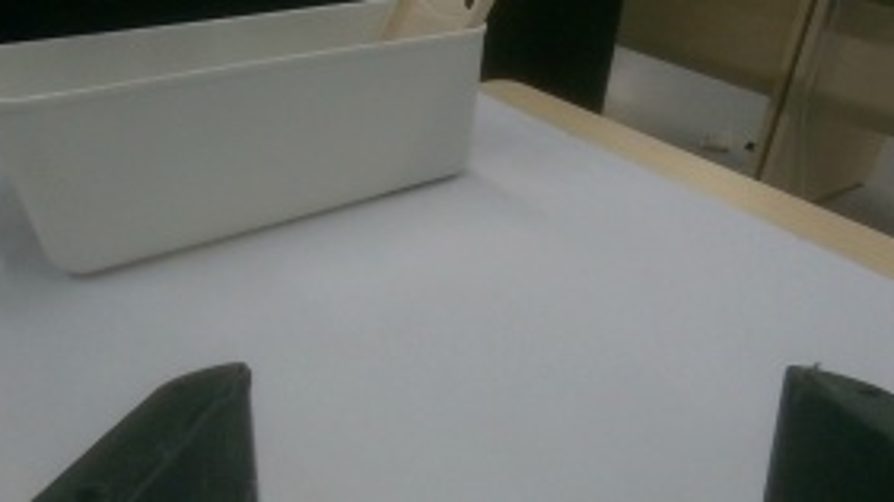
How long is it, the white bin at pixel (182,135) in centimeters?
Answer: 25.5
